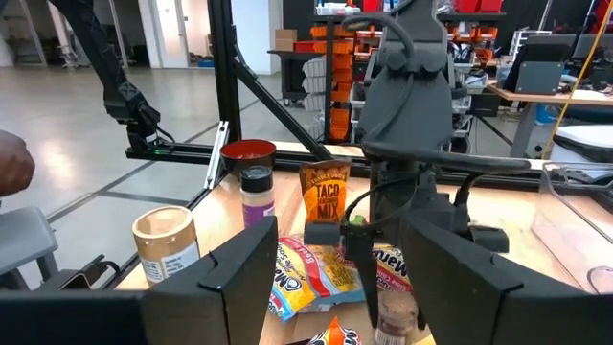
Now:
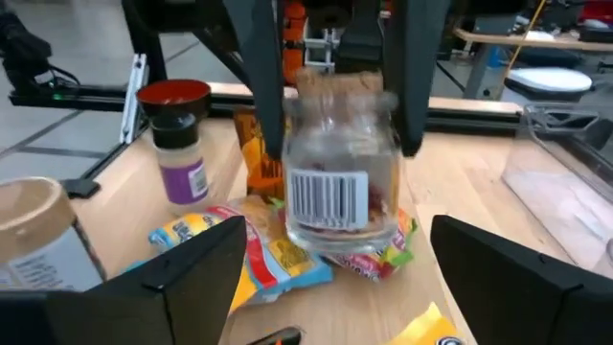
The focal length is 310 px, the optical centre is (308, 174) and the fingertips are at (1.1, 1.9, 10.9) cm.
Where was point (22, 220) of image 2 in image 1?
[175, 231]
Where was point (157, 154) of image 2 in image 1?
[241, 196]
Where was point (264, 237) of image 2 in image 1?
[320, 261]
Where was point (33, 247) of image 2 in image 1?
[176, 250]
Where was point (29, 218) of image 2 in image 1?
[178, 231]
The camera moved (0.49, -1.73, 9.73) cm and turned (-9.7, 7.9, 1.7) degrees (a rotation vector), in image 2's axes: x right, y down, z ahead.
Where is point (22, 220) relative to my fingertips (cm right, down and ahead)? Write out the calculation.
In image 1: (175, 231)
Lens distortion: small
With the camera's turn undone = (175, 231) rotated by (9.7, -7.9, -1.7) degrees = (125, 185)
Disparity in x = 125 - 22 = 103 px
Pixels from centre = 125 - 308 = -183 px
Depth = (focal length * move right - pixels from centre * move ahead) / disparity = (310 * 0.49 - (-183) * 9.73) / 103 = (151.9 - (-1780.59)) / 103 = 1932.49 / 103 = 18.8 cm
Right of the camera ~ -17.6 cm
Down from the camera ~ 2.9 cm
Offset = (right, down, depth) - fingertips = (-17.6, 2.9, 18.8) - (1.1, 1.9, 10.9) = (-18.7, 1.0, 7.9) cm
Between the fingers? no
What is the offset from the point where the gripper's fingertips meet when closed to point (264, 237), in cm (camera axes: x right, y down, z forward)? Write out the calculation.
In image 1: (320, 261)
Lens distortion: small
With the camera's turn undone = (320, 261) rotated by (9.7, -7.9, -1.7) degrees = (279, 207)
Disparity in y = 207 - 237 = -30 px
Pixels from centre = 207 - 174 = 33 px
Depth = (focal length * move down - pixels from centre * move ahead) / disparity = (310 * (-1.73) - 33 * 9.73) / (-30) = (-536.3 - 321.09) / (-30) = -857.39 / (-30) = 28.6 cm
Right of the camera = (x - centre x) * depth / focal length = (264 - 308) * 28.6 / 310 = -4.1 cm
Down from the camera = (y - centre y) * depth / focal length = (237 - 174) * 28.6 / 310 = 5.8 cm
Offset = (right, down, depth) - fingertips = (-4.1, 5.8, 28.6) - (1.1, 1.9, 10.9) = (-5.2, 3.9, 17.7) cm
Between the fingers? no
